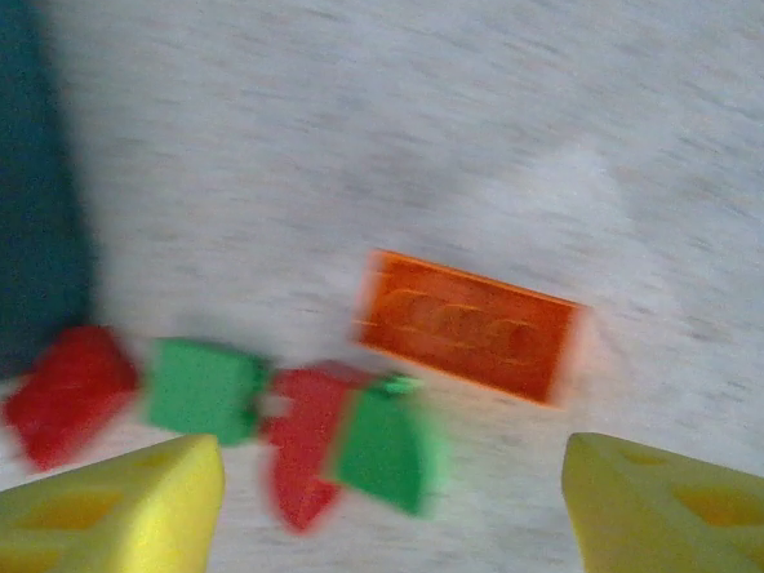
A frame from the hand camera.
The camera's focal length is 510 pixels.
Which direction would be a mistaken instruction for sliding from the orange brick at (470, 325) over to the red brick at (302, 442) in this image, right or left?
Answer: right
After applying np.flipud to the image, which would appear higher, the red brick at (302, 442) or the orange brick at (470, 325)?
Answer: the red brick
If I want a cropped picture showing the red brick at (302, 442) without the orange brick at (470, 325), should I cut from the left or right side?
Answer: right
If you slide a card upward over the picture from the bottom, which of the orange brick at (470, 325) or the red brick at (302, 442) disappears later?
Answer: the orange brick
